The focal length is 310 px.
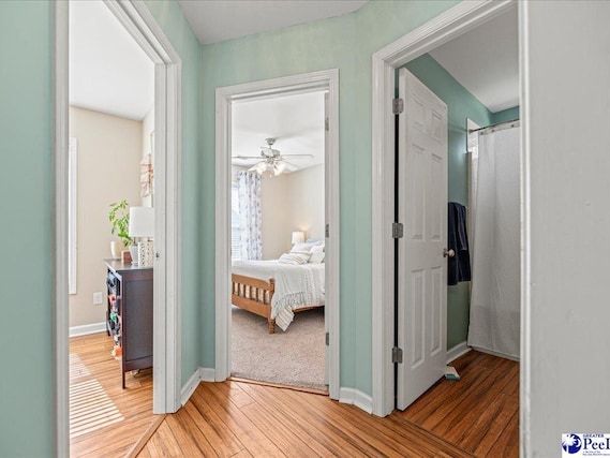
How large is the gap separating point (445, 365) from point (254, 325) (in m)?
2.11

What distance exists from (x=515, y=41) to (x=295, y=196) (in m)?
5.13

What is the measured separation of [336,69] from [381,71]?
0.32 meters

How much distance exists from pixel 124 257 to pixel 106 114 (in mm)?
1869

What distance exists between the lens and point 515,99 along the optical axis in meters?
3.21

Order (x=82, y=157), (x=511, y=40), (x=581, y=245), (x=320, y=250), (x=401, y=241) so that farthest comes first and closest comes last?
(x=320, y=250)
(x=82, y=157)
(x=511, y=40)
(x=401, y=241)
(x=581, y=245)

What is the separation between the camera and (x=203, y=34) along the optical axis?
214 cm

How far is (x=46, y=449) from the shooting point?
86 cm

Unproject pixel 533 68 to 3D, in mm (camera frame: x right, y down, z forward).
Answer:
(651, -460, 922)

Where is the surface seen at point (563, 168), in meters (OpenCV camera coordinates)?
(0.72, -0.17, 0.90)

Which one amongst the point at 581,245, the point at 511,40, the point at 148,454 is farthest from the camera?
the point at 511,40

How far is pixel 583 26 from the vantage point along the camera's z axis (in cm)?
89

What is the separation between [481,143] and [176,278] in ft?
9.38

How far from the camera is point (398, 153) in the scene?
6.34 feet

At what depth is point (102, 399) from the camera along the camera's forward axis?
78.0 inches

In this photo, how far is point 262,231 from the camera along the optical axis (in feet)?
22.5

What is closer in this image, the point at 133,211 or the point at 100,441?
the point at 100,441

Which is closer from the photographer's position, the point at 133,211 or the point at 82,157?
the point at 133,211

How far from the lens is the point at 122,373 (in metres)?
2.09

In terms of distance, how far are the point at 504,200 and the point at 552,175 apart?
7.25ft

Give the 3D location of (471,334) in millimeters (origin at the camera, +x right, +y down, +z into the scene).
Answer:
(1532, 974, 2958)

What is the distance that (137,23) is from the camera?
144 centimetres

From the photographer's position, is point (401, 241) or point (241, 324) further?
point (241, 324)
